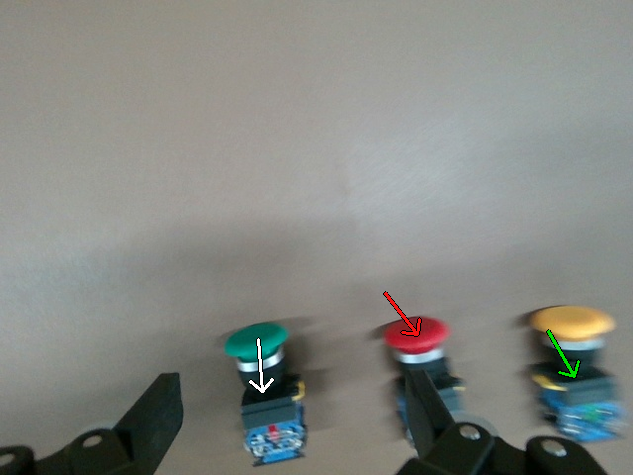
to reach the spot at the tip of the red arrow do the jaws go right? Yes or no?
yes
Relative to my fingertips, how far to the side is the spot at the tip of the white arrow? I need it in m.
left by 0.023 metres
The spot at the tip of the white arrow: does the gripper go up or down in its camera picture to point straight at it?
down
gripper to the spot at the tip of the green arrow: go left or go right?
right
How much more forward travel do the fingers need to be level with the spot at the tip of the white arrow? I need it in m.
0.064 metres
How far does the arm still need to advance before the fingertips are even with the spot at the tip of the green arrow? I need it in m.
0.066 metres
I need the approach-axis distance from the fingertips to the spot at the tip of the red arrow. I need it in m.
0.067 metres
